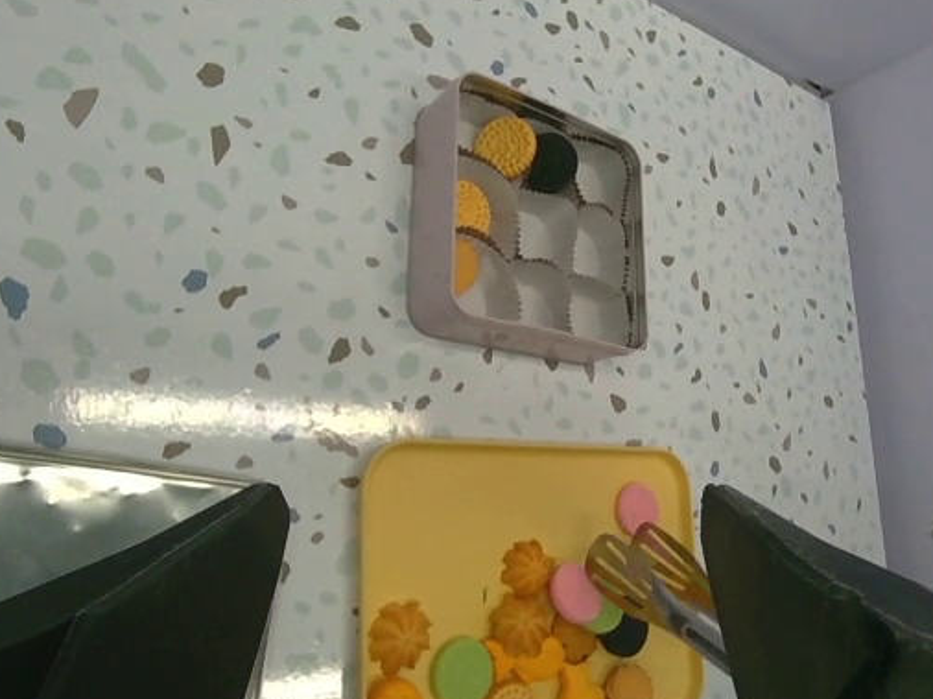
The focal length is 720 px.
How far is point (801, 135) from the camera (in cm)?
88.5
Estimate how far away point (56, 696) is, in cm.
7.4
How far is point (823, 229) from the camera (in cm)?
87.7
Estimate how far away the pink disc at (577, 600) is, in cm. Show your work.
Physical span: about 4.3 cm
Edge pixels: (557, 570), (590, 621)
Apparent span = sqrt((590 - 557)^2 + (621 - 570)^2) = 61 px
Depth = focal length * physical span / apparent span = 720 * 4.3 / 61 = 50.8 cm
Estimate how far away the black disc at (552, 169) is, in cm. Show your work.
Physical span: about 4.6 cm
Edge pixels: (546, 192), (562, 135)
Apparent span = sqrt((562 - 546)^2 + (192 - 135)^2) = 59 px
Depth = focal length * physical span / apparent span = 720 * 4.6 / 59 = 56.1 cm
